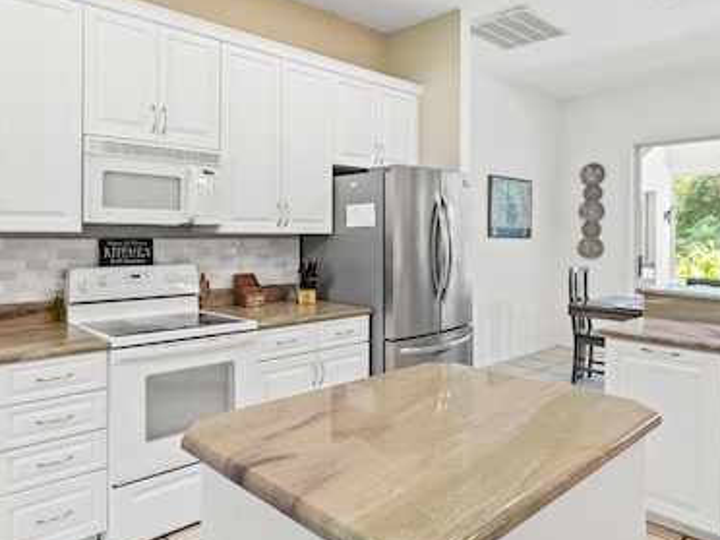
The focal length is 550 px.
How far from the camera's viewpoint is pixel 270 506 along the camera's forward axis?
1.06 metres

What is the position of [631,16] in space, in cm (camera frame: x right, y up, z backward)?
(188, 181, -421)

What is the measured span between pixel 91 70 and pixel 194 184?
2.42 ft

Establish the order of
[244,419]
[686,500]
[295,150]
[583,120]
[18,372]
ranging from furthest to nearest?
[583,120] → [295,150] → [686,500] → [18,372] → [244,419]

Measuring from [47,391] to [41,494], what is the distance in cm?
40

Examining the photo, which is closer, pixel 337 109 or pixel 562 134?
pixel 337 109

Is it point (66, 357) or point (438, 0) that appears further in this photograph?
point (438, 0)

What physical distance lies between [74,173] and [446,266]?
2.27 metres

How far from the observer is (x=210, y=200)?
9.25ft

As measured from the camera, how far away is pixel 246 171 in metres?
3.06

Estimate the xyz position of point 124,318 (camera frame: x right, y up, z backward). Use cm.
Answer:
(-122, -25, -268)

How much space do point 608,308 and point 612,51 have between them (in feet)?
7.13

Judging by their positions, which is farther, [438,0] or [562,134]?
[562,134]

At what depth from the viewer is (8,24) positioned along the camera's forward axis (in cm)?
204

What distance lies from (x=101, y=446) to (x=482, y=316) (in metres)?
4.21

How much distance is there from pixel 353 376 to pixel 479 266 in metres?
2.68

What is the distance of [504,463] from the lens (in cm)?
116

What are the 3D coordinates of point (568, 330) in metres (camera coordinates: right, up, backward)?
(2.30, -0.66, -6.89)

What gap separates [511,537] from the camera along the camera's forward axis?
3.50ft

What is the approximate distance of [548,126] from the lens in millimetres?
6599

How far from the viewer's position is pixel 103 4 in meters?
2.34

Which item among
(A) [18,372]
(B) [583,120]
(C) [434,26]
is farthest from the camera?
(B) [583,120]

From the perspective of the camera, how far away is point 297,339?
2983mm
